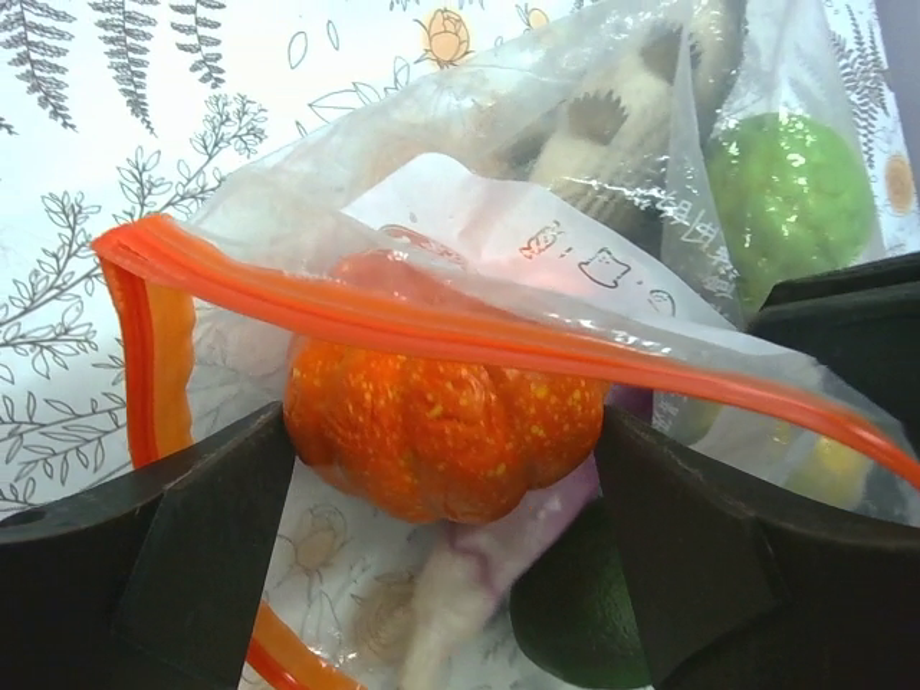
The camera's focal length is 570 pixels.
how far in front of the tool tip is the bag at (x=467, y=229), along the approach Answer: The forward offset of the bag at (x=467, y=229) from the gripper's fingertips along the tool axis is 22 millimetres.
Side offset from my fingertips to the bag at (x=467, y=229)? Answer: Taken left-right from the claw, the bag at (x=467, y=229) is located 6 millimetres to the right.
